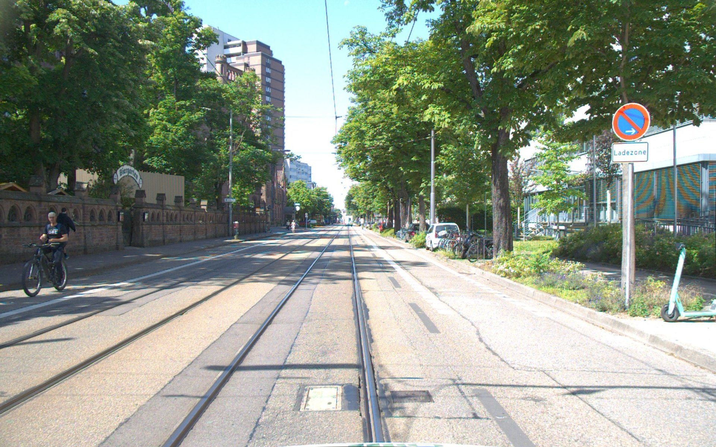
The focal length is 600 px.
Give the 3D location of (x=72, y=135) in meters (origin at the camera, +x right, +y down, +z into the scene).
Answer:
(-14.70, -4.05, 30.43)

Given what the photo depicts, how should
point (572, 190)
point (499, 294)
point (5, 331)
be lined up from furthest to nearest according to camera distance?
1. point (572, 190)
2. point (499, 294)
3. point (5, 331)

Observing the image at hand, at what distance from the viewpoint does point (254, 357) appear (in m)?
6.93

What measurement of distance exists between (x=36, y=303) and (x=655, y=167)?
28321 mm

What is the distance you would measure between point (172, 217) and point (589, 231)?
24.8 m

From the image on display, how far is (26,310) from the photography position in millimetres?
10828

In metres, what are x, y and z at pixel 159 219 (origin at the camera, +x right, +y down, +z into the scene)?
(-11.92, -0.03, 35.17)

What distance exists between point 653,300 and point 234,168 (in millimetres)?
53344

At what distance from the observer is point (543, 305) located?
11953 mm

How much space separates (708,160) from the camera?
86.1ft

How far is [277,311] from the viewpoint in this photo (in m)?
10.4

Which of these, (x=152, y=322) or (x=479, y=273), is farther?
(x=479, y=273)

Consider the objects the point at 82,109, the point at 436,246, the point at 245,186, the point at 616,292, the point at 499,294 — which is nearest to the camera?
the point at 616,292

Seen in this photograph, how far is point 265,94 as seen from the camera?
6301cm

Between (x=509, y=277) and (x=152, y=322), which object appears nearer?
(x=152, y=322)

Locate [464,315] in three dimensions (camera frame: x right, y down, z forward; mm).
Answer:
(1696, 1537, 10166)

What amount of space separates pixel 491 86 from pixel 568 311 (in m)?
9.56

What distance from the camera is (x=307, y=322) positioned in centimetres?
905

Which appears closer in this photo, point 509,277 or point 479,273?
point 509,277

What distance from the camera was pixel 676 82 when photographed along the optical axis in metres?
10.5

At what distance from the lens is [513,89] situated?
1805 cm

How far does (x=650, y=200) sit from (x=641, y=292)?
22762 mm

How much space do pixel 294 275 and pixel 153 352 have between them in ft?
33.8
